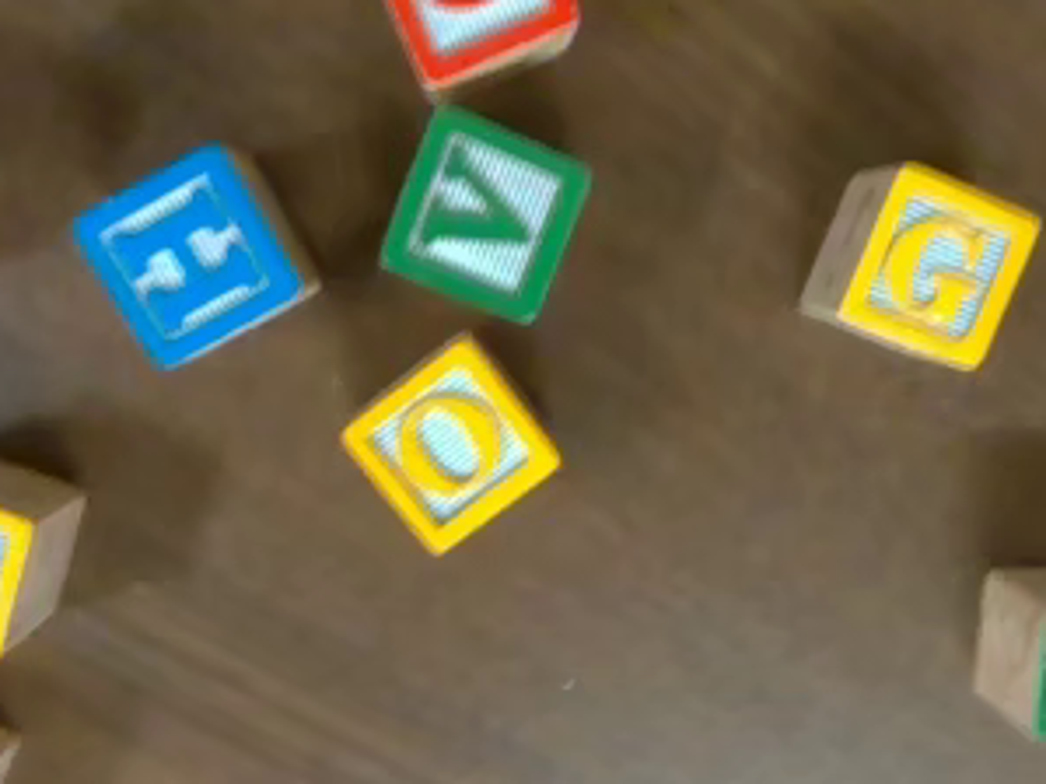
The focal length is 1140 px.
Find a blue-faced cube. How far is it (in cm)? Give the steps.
Pixel: (187, 243)
Opposite edges: (116, 301), (277, 209)
Span in the image = √((277 − 116)² + (301 − 209)²) = 185 px
True span ≈ 3.3 cm
Distance from the camera = focal length × true span ÷ span in the image = 1140 × 3.3 ÷ 185 = 20.3 cm
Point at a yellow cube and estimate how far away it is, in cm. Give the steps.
Pixel: (446, 439)
Opposite edges: (386, 494), (515, 398)
Span in the image = √((515 − 386)² + (494 − 398)²) = 161 px
True span ≈ 3.0 cm
Distance from the camera = focal length × true span ÷ span in the image = 1140 × 3.0 ÷ 161 = 21.2 cm
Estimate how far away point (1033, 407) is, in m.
0.256
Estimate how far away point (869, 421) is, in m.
0.253
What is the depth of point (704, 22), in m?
0.229
